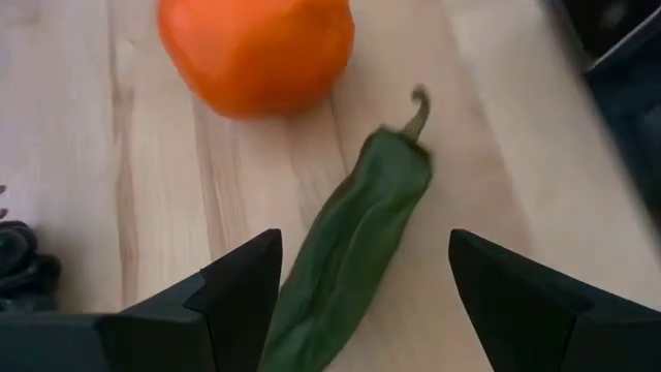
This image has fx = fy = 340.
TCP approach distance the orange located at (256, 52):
2.7 cm.
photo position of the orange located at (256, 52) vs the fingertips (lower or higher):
Higher.
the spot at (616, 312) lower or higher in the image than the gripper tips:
Lower.
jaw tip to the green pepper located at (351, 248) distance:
1.4 cm.
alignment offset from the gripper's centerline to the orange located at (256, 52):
Left 3.7 cm, then up 6.0 cm.
